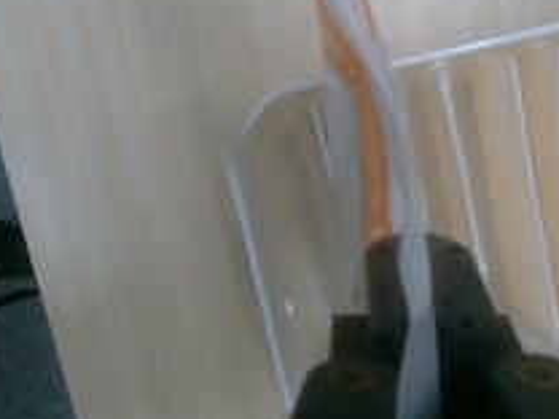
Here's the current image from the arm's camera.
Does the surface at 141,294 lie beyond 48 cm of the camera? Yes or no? no
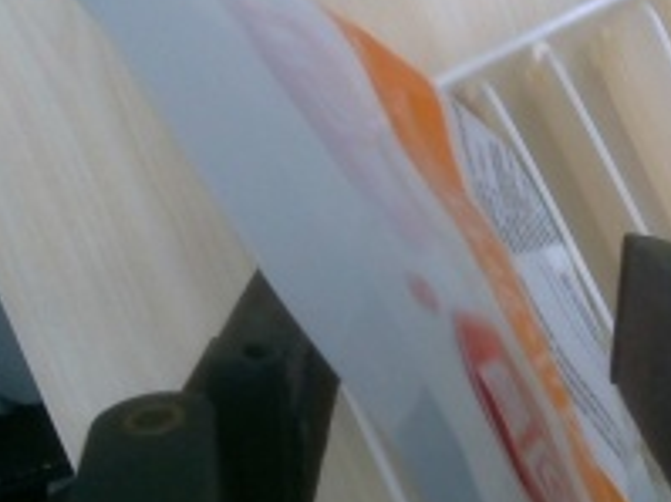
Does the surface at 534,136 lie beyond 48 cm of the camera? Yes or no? no
